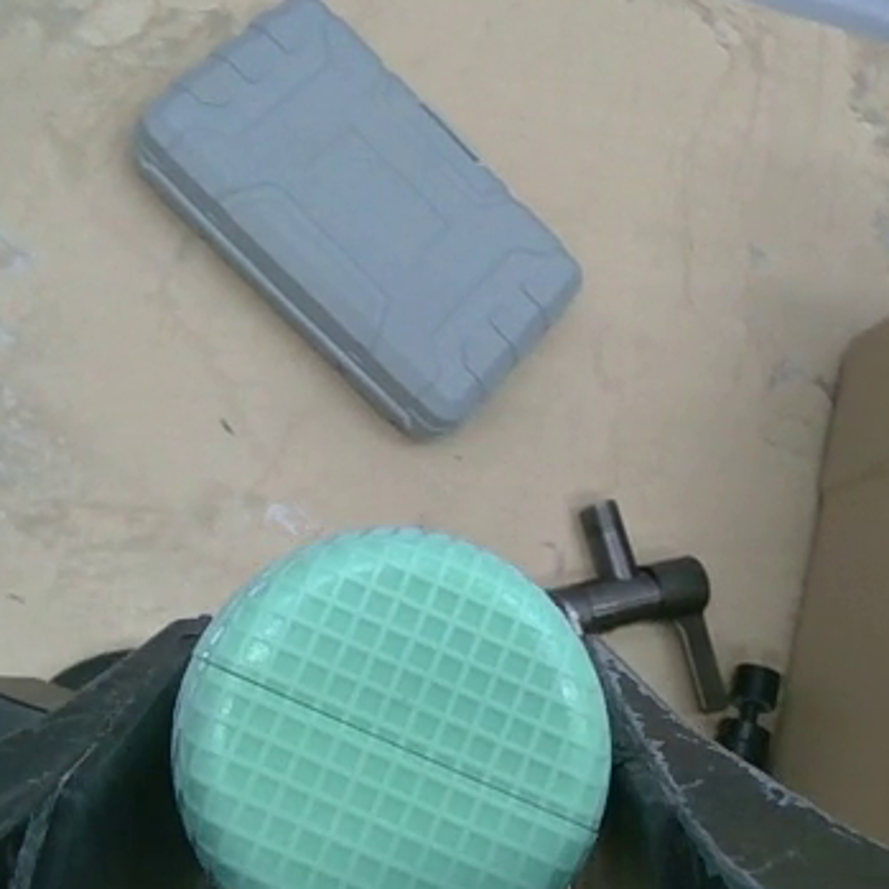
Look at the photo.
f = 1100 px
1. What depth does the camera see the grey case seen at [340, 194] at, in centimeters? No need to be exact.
Around 49 cm
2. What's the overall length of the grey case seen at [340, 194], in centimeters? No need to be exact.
Around 19 cm
